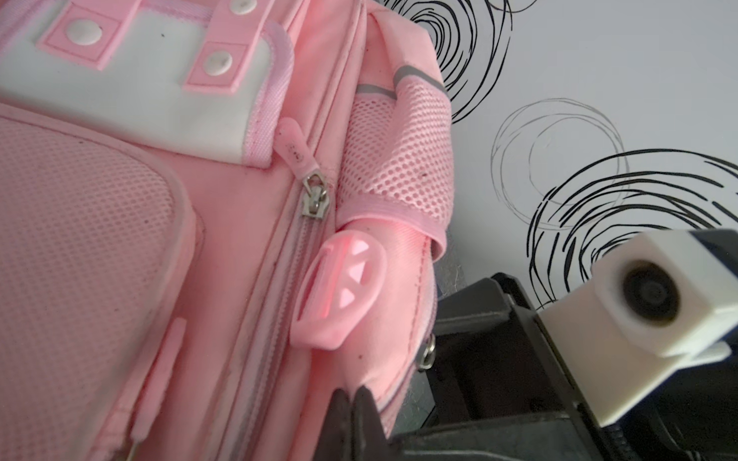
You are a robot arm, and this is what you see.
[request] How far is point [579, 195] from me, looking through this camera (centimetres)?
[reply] Somewhere near 54.7 cm.
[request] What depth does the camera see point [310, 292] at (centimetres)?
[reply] 11.2 cm, roughly.
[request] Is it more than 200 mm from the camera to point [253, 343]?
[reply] no
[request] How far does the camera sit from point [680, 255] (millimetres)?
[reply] Roughly 119 mm from the viewpoint.
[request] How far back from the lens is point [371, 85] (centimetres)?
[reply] I'd estimate 16.3 cm.
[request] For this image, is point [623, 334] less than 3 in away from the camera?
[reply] no
